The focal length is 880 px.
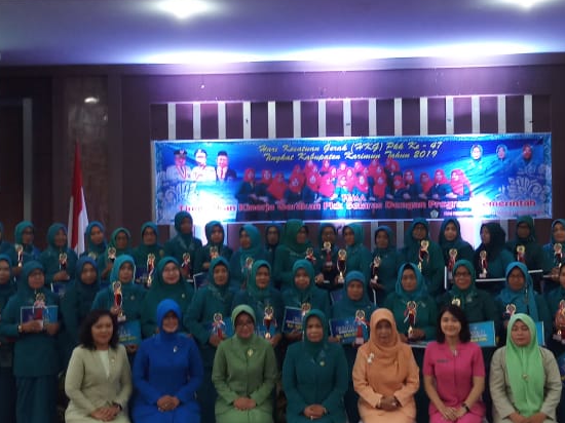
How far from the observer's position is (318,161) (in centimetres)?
966

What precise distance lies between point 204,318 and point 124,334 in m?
0.56

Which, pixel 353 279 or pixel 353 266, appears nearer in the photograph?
pixel 353 279

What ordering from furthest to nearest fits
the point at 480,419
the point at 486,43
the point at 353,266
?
1. the point at 486,43
2. the point at 353,266
3. the point at 480,419

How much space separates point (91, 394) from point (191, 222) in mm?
2864

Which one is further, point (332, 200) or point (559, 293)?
point (332, 200)

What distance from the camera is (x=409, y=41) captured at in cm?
875

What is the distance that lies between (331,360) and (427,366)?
1.97 ft

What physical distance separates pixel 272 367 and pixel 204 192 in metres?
4.38

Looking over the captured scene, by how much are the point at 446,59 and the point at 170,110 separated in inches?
123

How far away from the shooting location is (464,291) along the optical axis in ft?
19.7

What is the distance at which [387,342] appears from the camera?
550cm

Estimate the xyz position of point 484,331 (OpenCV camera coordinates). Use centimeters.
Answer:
(132, 78, 577)

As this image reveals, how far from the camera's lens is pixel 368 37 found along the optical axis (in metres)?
8.47

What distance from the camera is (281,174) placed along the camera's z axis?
9657 mm

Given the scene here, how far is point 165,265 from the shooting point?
6213mm

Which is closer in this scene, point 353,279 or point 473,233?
point 353,279

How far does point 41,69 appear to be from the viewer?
395 inches

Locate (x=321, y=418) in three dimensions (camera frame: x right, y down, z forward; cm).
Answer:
(23, 124, 535)

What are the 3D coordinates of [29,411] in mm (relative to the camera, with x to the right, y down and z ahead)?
(-1785, 1407, 6286)

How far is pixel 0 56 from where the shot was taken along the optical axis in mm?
9153

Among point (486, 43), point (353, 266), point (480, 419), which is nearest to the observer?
point (480, 419)

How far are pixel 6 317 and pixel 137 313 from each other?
37.1 inches
